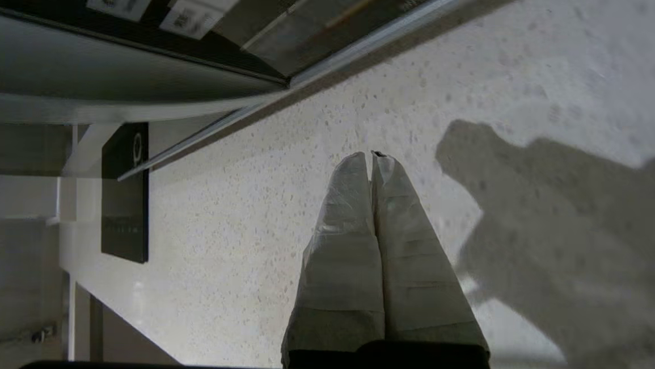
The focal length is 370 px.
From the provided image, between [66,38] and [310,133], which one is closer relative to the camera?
[66,38]

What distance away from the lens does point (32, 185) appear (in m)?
1.04

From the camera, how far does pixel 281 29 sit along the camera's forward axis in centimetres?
13.1

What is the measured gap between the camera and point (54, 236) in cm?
119.0

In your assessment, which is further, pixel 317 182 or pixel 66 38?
pixel 317 182

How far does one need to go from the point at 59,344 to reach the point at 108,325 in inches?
10.51

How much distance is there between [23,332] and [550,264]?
1543 mm

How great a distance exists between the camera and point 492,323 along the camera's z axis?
13.8cm

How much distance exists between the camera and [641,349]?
105mm

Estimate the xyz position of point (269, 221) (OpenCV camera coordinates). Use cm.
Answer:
(-4.0, 2.6, 25.3)

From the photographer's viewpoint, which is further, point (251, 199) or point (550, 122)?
point (251, 199)

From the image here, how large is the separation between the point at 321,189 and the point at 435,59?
0.301 ft

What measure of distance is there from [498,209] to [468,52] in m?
0.06

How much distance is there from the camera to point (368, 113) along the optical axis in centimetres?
18.4

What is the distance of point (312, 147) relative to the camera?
217mm

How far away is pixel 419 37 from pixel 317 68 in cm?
4.7

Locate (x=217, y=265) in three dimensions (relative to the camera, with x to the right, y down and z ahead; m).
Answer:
(-0.094, 0.069, 0.313)

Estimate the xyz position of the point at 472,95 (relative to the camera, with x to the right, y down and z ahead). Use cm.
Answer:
(5.7, -3.5, 14.4)

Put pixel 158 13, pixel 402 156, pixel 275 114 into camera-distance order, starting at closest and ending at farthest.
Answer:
pixel 158 13 < pixel 402 156 < pixel 275 114

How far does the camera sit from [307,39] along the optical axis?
0.14 meters

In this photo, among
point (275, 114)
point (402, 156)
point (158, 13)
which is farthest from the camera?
point (275, 114)

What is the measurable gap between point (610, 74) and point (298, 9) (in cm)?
10.0

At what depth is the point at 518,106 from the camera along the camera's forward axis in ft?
0.43
